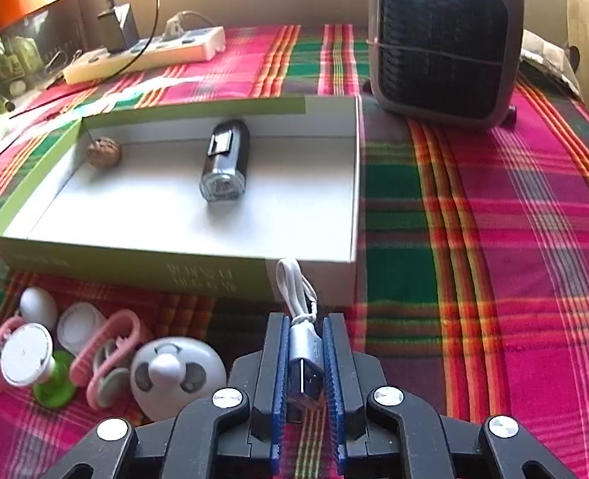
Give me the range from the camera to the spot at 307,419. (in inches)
About 5.7 inches.
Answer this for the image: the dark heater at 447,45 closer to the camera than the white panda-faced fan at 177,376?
No.
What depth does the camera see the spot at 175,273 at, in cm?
About 17.6 centimeters.
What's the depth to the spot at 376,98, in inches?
About 11.5 inches.
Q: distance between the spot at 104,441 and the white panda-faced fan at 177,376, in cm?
About 8.1 centimeters.
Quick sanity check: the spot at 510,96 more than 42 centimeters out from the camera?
No.
